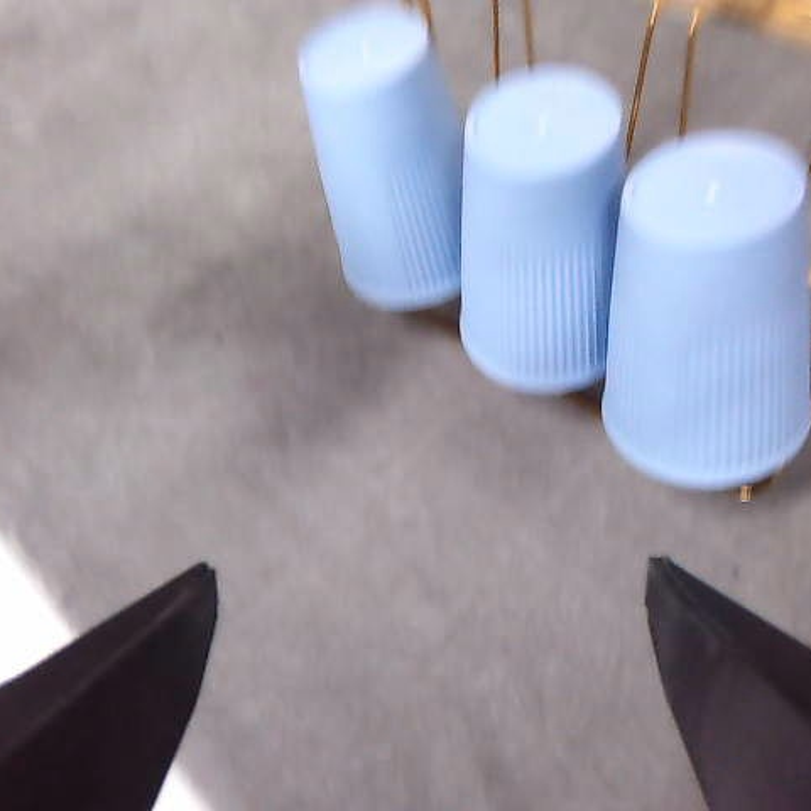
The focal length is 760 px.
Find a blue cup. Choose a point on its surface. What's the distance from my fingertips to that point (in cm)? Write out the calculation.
Where the fingertips would meet: at (436, 585), depth ≈ 12.3 cm
Blue cup: at (708, 384), depth ≈ 26.3 cm
Forward = object depth - fingertip depth = 26.3 - 12.3 = 14.0 cm
Right of the fingertips ≈ 9.5 cm
Down from the fingertips ≈ -3.6 cm
Distance = sqrt(forward^2 + right^2 + down^2) = sqrt(14.0^2 + 9.5^2 + (-3.6)^2) = 17.3 cm
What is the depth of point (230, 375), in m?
0.43
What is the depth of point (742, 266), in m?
0.24
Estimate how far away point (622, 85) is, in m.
0.50
